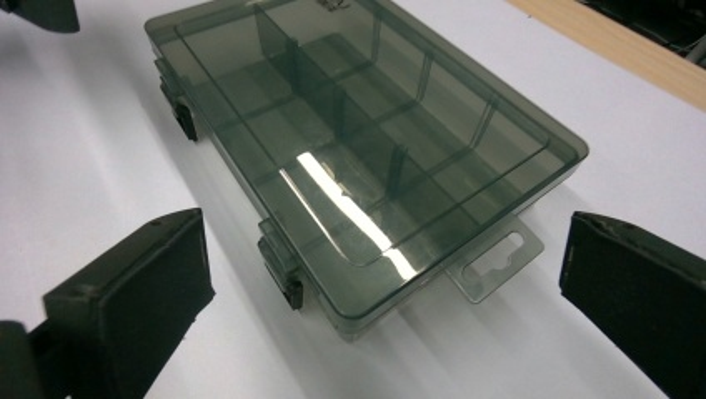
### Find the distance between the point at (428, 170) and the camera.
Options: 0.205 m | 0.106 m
0.205 m

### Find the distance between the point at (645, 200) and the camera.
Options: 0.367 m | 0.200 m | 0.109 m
0.200 m

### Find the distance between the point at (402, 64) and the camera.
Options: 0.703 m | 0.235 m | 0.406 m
0.235 m

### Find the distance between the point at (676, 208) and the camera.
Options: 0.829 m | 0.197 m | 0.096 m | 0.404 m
0.197 m

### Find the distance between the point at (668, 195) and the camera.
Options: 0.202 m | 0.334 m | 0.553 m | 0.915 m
0.202 m

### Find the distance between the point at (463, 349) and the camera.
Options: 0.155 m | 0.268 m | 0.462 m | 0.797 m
0.155 m

